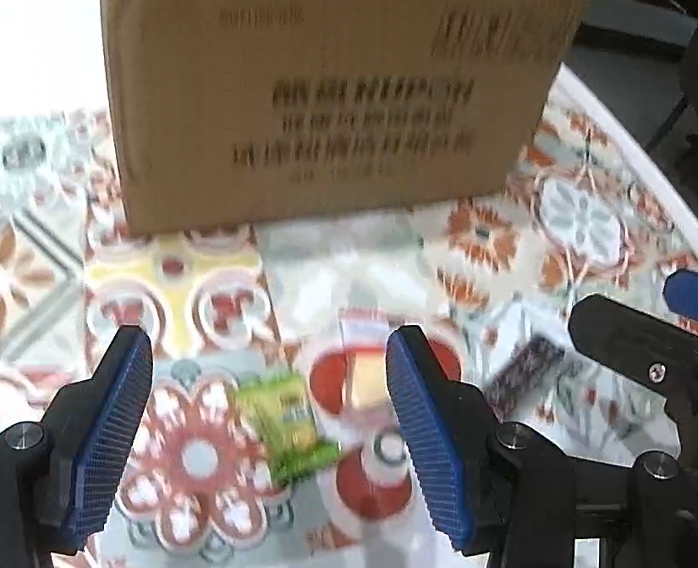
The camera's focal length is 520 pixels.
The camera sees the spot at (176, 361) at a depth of 0.225 meters.
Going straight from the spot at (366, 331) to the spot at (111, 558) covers 0.153 meters.
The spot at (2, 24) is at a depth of 0.353 meters.
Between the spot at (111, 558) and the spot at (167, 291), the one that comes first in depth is the spot at (111, 558).
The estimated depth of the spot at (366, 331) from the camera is 0.250 meters.
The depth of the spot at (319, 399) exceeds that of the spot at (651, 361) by 0.111 meters.
